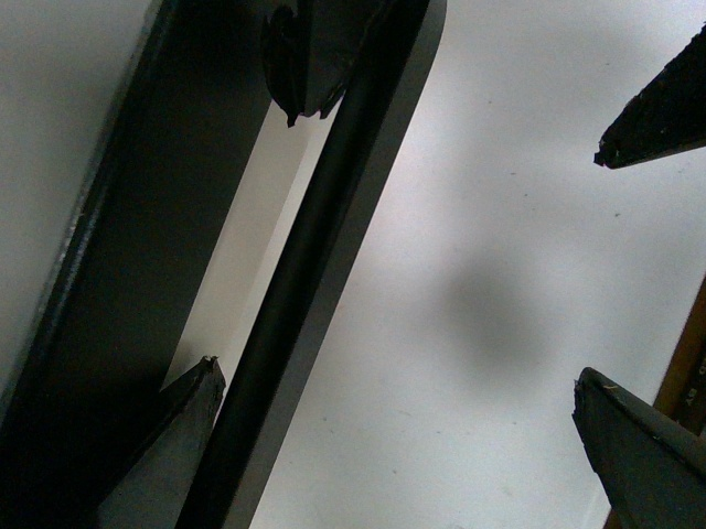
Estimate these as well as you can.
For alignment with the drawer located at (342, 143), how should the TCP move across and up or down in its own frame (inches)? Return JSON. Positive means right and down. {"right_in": -0.4, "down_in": -1.9}
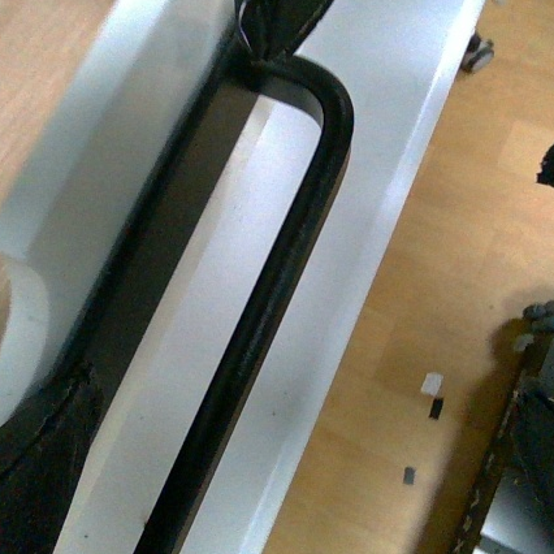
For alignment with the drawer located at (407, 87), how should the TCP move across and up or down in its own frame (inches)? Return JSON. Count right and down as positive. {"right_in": 3.1, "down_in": -0.4}
